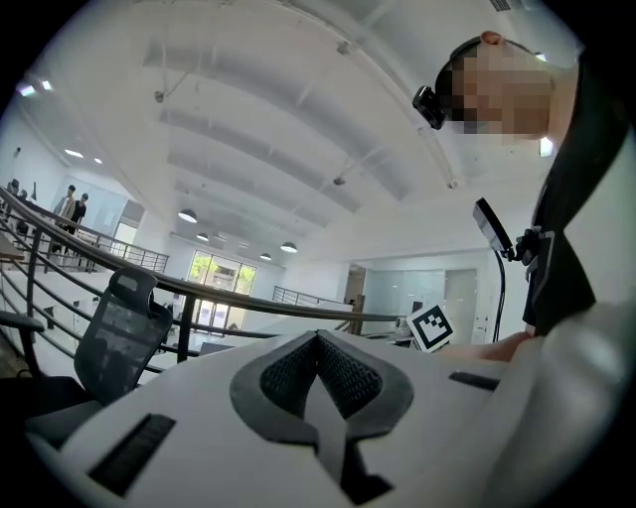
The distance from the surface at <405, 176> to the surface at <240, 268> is 7.07m.
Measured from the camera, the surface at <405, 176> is 2.65m away.
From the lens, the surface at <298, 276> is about 6.24m away.
